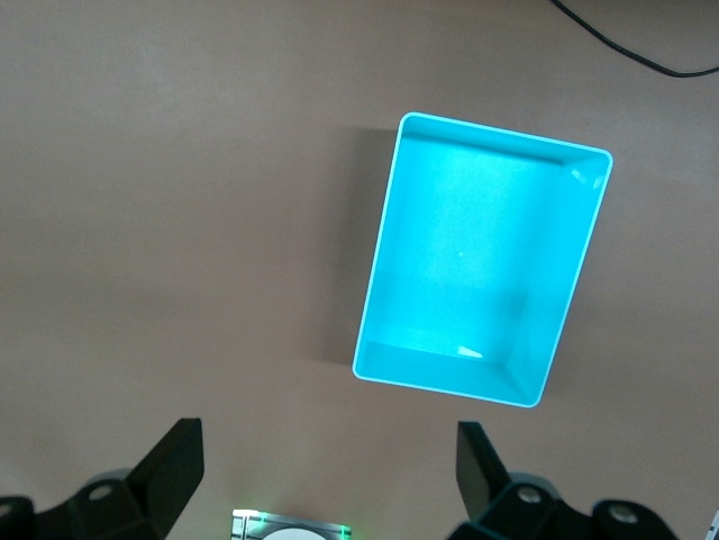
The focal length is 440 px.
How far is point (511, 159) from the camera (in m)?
0.573
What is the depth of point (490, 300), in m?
0.617
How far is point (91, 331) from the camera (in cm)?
64.2
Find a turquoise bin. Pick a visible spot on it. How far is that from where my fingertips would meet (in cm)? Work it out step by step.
Where the fingertips would meet: at (333, 430), depth ≈ 16.4 cm
Turquoise bin: at (490, 213), depth ≈ 59.0 cm
Ahead = object depth − fingertip depth = 59.0 − 16.4 = 42.6 cm
Right of the fingertips ≈ 18.5 cm
Down from the fingertips ≈ -13.9 cm
Total distance = √(ahead² + right² + down²) = √(42.6² + 18.5² + (-13.9)²) = 48.5 cm
